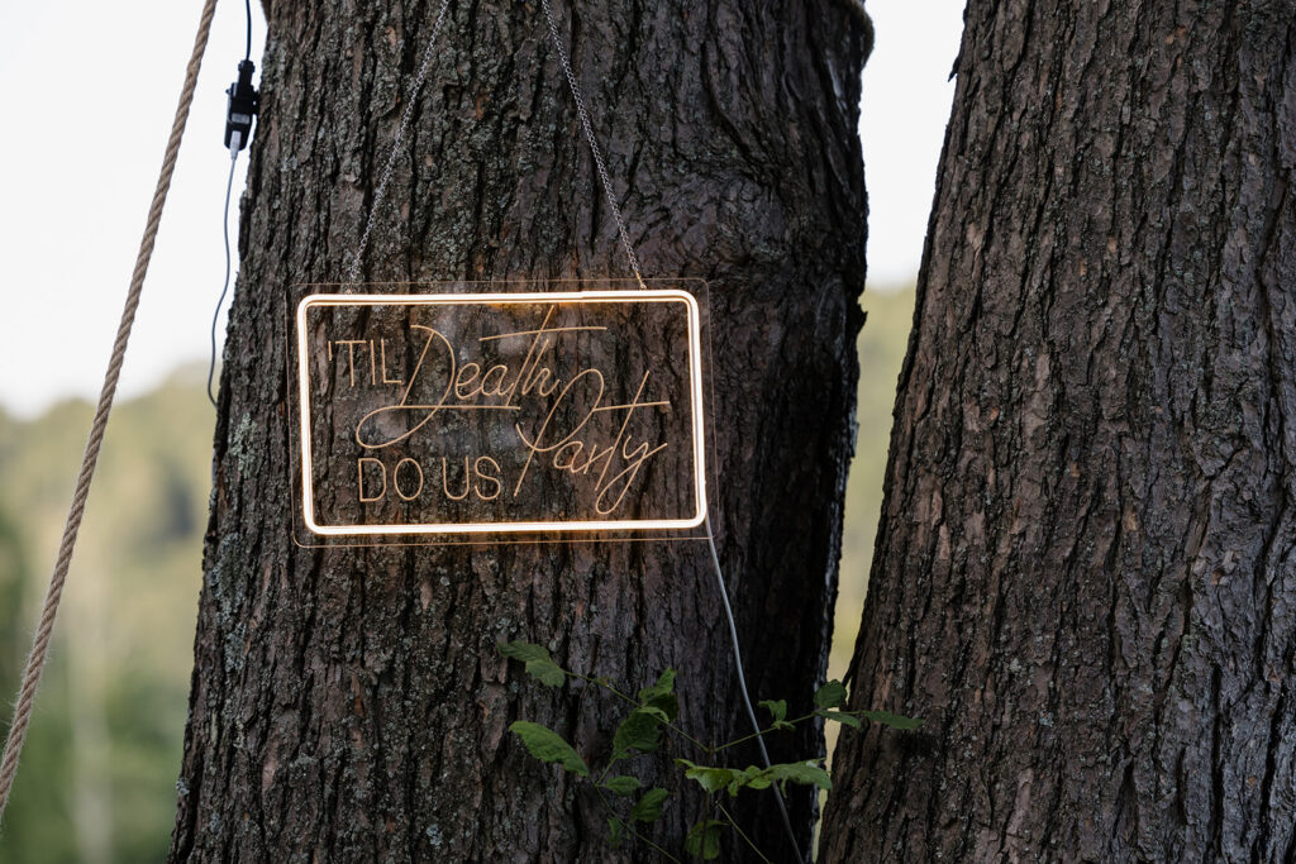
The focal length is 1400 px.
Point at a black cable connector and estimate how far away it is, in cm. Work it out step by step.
Pixel: (241, 108)
Opposite edges: (232, 156), (248, 60)
Span in pixels = √((248 − 232)² + (156 − 60)²) = 97 px
True span ≈ 12.7 cm
Distance = focal length × true span ÷ span in pixels = 1400 × 12.7 ÷ 97 = 183.3 cm
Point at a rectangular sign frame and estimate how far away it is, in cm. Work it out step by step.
Pixel: (509, 525)
Opposite edges: (300, 420), (704, 409)
Span in pixels = √((704 − 300)² + (420 − 409)²) = 404 px
True span ≈ 48.7 cm
Distance = focal length × true span ÷ span in pixels = 1400 × 48.7 ÷ 404 = 168.8 cm
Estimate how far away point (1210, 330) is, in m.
1.62
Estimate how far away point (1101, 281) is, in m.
1.64
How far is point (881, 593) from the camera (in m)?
1.73
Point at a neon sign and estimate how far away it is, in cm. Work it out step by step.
Pixel: (499, 414)
Opposite edges: (301, 414), (701, 414)
Span in pixels = 701 − 301 = 400 px
True span ≈ 48.7 cm
Distance = focal length × true span ÷ span in pixels = 1400 × 48.7 ÷ 400 = 170.4 cm
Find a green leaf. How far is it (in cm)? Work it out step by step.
Pixel: (548, 746)
Opposite edges: (514, 722), (589, 772)
Span in pixels = √((589 − 514)² + (772 − 722)²) = 90 px
True span ≈ 10.1 cm
Distance = focal length × true span ÷ span in pixels = 1400 × 10.1 ÷ 90 = 157.1 cm
